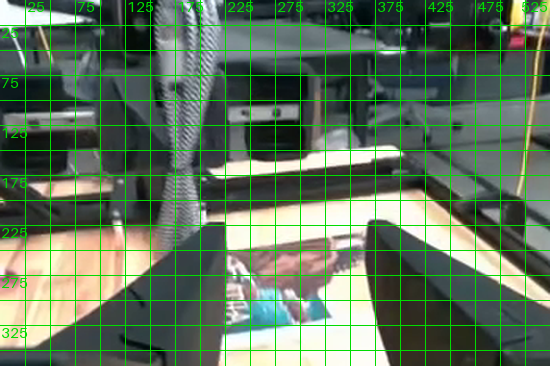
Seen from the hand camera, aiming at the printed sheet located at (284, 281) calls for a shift down.
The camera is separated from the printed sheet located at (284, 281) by 512 millimeters.
